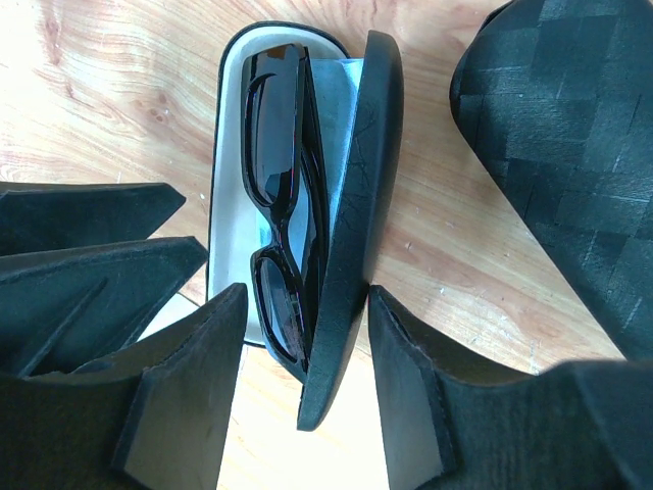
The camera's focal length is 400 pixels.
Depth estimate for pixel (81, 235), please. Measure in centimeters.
approximately 16.8cm

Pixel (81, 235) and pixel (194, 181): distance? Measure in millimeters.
approximately 77mm

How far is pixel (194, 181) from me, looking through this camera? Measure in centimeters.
approximately 23.2cm

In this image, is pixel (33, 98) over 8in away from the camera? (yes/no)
yes

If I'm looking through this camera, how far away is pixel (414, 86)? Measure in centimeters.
approximately 16.7cm

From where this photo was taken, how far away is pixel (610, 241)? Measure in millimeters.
approximately 123mm

